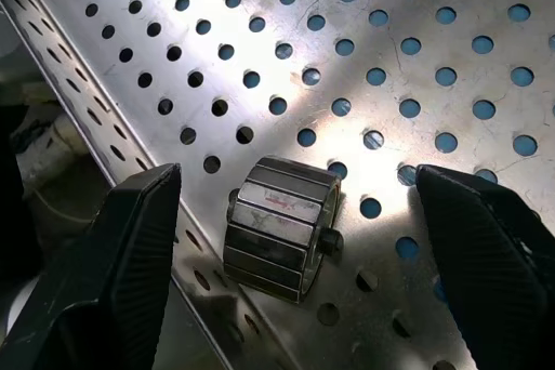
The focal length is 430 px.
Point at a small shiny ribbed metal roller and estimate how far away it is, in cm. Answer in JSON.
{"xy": [280, 214], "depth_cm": 10.4}
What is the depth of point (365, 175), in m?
0.120
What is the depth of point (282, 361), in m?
0.110
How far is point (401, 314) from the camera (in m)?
0.107
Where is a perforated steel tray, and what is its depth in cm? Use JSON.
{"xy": [367, 28], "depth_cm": 13.2}
